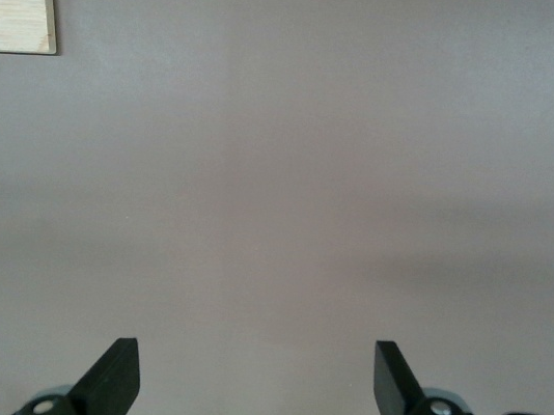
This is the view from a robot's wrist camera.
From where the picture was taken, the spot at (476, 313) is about 58.8 cm away.
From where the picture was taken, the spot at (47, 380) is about 66.0 cm away.
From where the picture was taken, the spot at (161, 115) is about 54.9 cm away.
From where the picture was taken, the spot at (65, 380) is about 65.8 cm away.
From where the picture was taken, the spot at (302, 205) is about 56.6 cm away.
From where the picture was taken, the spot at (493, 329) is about 59.3 cm away.
